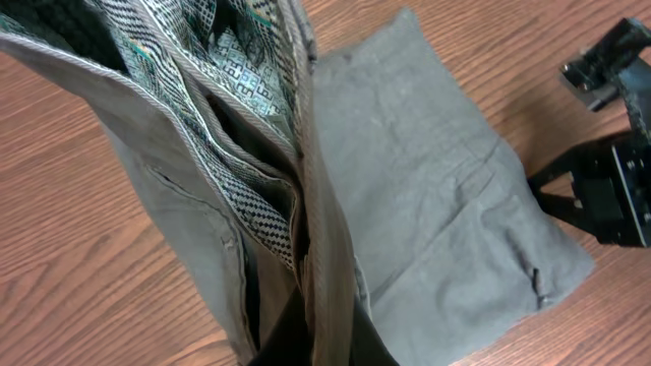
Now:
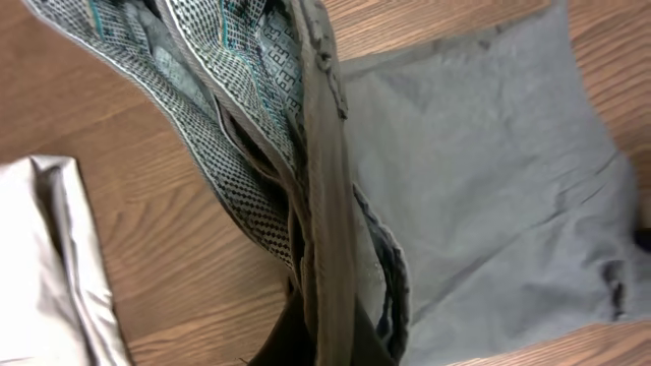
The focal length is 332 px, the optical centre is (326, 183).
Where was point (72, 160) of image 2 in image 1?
out of view
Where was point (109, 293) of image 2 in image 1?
out of view
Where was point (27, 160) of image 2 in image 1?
out of view
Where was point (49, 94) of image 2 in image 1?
out of view
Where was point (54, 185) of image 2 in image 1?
out of view
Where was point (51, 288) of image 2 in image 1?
out of view
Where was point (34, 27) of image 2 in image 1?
out of view
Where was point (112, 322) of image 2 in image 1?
out of view
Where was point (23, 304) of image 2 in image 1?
out of view
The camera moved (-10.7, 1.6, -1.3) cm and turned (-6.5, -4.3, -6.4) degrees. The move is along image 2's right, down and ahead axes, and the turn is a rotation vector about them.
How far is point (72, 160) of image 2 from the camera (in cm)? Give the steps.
Same point in image 1: out of view, so can't triangulate
Estimated depth ≈ 31.4 cm
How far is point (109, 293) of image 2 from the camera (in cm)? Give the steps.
Same point in image 1: out of view, so can't triangulate
Estimated depth ≈ 31.6 cm
